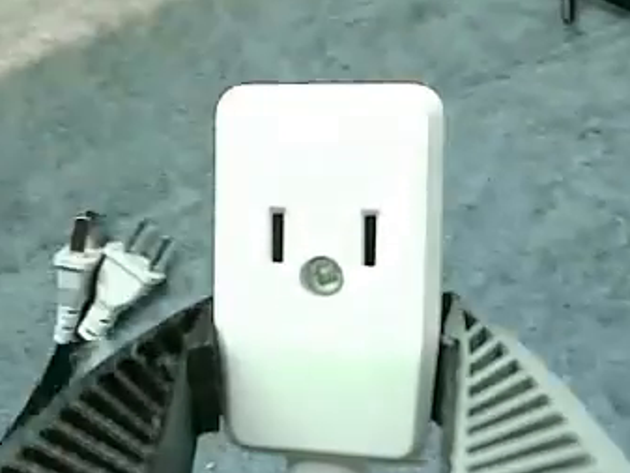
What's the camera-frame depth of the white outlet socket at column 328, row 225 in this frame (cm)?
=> Around 11.8 centimeters.
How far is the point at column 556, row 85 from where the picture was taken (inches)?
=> About 11.5 inches from the camera.
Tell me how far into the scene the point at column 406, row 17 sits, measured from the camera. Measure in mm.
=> The camera is 305 millimeters from the point at column 406, row 17.
